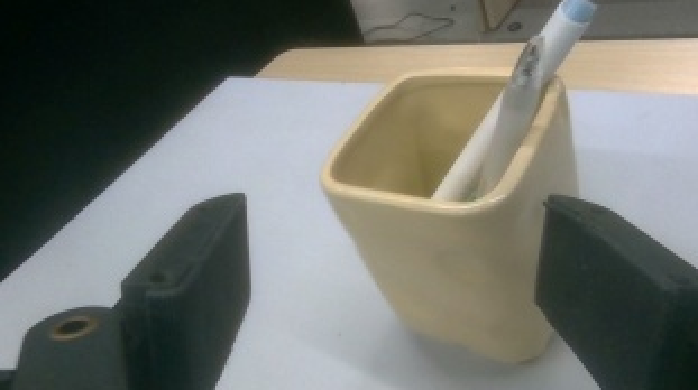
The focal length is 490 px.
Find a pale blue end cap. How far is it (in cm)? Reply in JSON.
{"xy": [580, 7], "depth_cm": 16.9}
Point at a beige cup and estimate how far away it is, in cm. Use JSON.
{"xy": [447, 252], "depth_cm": 17.6}
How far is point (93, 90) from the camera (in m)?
1.16
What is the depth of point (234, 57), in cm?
142.0
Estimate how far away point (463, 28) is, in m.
1.84
